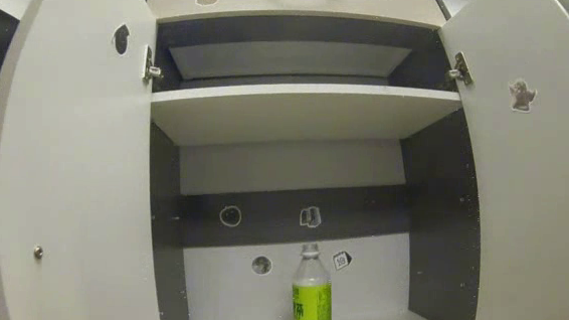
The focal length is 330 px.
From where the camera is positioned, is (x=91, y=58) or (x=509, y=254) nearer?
(x=91, y=58)

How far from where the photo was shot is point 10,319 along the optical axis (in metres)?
0.095

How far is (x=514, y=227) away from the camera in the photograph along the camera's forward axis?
1.101ft

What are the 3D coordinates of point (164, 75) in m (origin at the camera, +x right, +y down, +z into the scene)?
(-0.183, -0.155, 0.472)

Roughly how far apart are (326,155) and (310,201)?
0.365ft

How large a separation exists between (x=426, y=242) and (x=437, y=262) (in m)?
0.055

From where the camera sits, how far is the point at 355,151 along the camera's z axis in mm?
668

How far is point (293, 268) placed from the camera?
607mm

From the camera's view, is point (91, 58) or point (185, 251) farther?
point (185, 251)

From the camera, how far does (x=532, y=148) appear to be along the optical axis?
30.9 cm

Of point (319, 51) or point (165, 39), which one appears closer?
point (165, 39)

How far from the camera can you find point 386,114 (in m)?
0.514

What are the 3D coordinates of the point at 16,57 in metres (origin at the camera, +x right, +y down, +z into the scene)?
(-0.143, -0.073, 0.125)

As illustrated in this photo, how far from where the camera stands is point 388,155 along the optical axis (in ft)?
2.224

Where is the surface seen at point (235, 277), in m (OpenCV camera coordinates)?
(-0.094, 0.256, 0.588)

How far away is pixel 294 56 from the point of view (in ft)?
1.909

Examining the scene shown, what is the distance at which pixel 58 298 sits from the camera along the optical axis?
0.144 meters

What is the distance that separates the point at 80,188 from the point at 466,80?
20.10 inches

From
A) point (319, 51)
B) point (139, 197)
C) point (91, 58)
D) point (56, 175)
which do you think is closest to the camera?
point (56, 175)

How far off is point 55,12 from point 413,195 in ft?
2.172

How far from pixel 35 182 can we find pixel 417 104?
0.488m

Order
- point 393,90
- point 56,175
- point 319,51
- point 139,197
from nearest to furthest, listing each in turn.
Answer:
point 56,175, point 139,197, point 393,90, point 319,51

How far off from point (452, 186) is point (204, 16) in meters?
0.488
